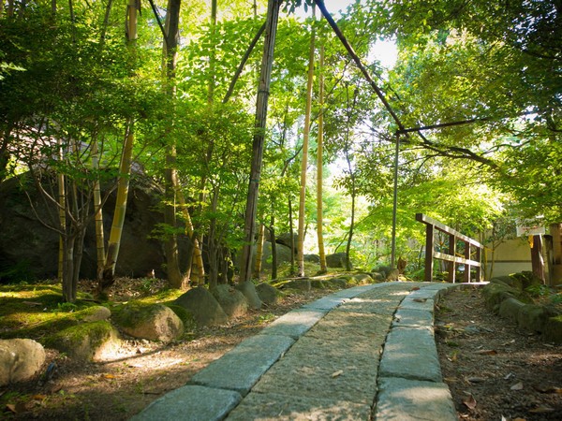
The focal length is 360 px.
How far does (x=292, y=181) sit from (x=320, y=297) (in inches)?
92.3

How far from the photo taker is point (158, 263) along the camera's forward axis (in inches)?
275

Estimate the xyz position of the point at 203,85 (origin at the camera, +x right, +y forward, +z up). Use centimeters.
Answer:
(-131, 608, 213)

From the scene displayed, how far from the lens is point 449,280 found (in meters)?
7.96

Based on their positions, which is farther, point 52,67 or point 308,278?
point 308,278

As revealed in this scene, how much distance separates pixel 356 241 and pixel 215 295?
16622 millimetres

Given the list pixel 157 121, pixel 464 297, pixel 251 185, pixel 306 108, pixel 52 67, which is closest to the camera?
pixel 52 67

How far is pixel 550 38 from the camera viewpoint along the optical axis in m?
3.07

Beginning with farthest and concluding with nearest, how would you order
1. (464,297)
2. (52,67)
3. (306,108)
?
(306,108)
(464,297)
(52,67)

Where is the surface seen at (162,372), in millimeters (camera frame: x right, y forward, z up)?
(-719, 2168, -986)

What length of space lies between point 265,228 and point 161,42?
5.16 metres

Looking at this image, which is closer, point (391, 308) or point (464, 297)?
point (391, 308)

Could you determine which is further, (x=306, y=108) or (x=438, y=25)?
(x=306, y=108)

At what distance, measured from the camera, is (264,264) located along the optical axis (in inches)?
470

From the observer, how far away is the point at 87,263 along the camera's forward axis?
6539mm

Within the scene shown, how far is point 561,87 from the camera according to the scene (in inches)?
111

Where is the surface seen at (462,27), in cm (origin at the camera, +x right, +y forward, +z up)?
(245, 484, 248)

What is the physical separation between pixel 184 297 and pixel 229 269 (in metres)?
3.62

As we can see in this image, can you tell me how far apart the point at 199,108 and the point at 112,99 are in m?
1.17

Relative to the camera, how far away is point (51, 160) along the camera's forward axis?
292cm

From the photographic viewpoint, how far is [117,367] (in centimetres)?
227

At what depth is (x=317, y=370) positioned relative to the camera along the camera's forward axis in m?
2.01

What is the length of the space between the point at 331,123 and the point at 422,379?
8.36 m
